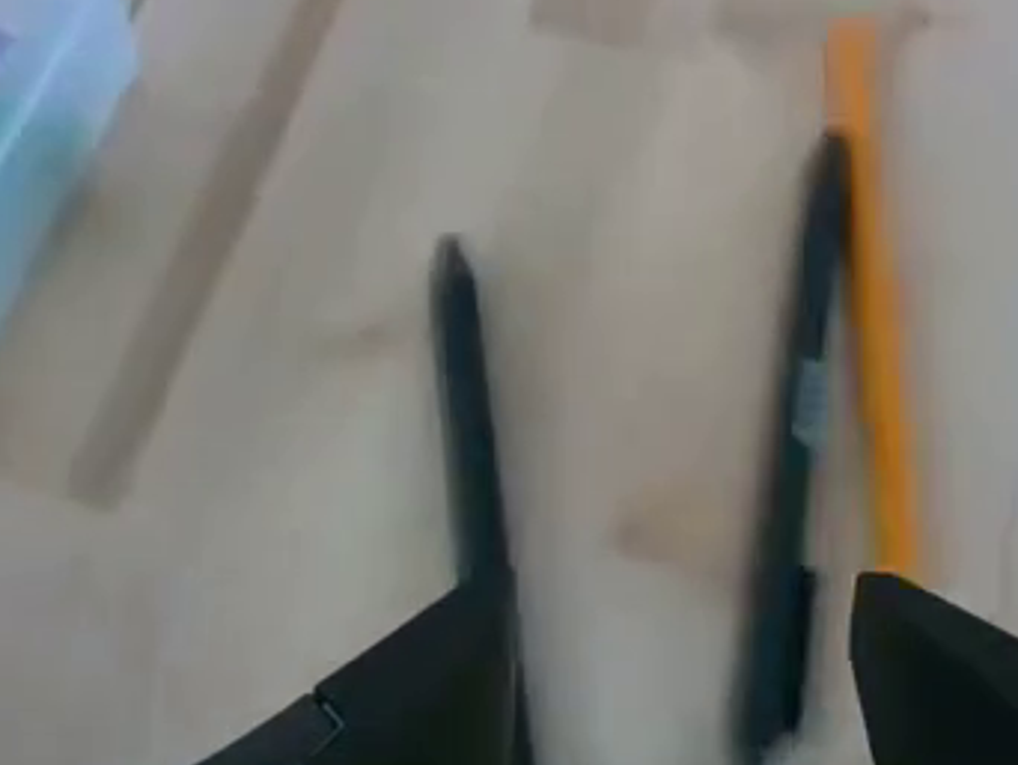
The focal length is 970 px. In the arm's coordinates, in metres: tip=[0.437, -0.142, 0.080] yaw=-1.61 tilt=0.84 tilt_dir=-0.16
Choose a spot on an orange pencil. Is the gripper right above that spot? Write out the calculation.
Orange pencil: pixel (870, 317)
Where the gripper would land: (605, 734)
Offset right in the image ≈ 0.057 m
Offset up in the image ≈ 0.087 m
Image right, in the arm's axes = (cos(yaw), sin(yaw)) = (cos(-1.61), sin(-1.61)) = (-0.039, -0.999)
Image up, in the arm's axes = (-sin(yaw), cos(yaw)) = (0.999, -0.039)
Move = offset right · image right + offset up · image up = 0.057 · (-0.039, -0.999) + 0.087 · (0.999, -0.039) = (0.085, -0.060) m
Target = tip + move = (0.437, -0.142) + (0.085, -0.060) = (0.522, -0.202) m
Distance to move = √(0.085² + (-0.060)²) = 0.104 m
Lined up (within 0.02 m)? 0.104 ≥ 0.02, so no
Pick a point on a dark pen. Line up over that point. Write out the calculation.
Dark pen: pixel (471, 465)
Where the gripper would land: (605, 734)
Offset right in the image ≈ -0.026 m
Offset up in the image ≈ 0.047 m
Image right, in the arm's axes = (cos(yaw), sin(yaw)) = (cos(-1.61), sin(-1.61)) = (-0.039, -0.999)
Image up, in the arm's axes = (-sin(yaw), cos(yaw)) = (0.999, -0.039)
Move = offset right · image right + offset up · image up = -0.026 · (-0.039, -0.999) + 0.047 · (0.999, -0.039) = (0.048, 0.024) m
Target = tip + move = (0.437, -0.142) + (0.048, 0.024) = (0.485, -0.118) m
Distance to move = √(0.048² + 0.024²) = 0.054 m
Already lined up (within 0.02 m)? 0.054 ≥ 0.02, so no
